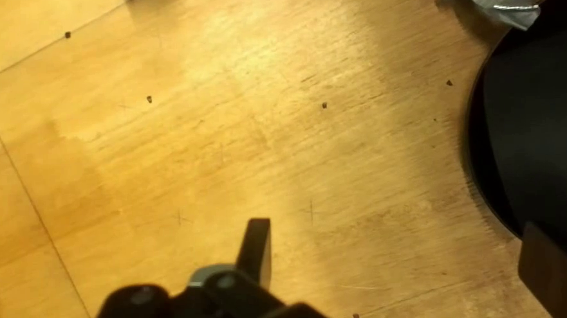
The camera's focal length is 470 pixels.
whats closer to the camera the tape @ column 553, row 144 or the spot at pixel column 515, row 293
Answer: The tape @ column 553, row 144.
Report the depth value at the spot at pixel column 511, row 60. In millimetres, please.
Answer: 241 millimetres.
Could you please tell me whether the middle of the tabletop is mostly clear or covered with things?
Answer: Mostly clear
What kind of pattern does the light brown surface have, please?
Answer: Wood grain
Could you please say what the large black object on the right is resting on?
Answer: The large black object is resting on the wooden surface.
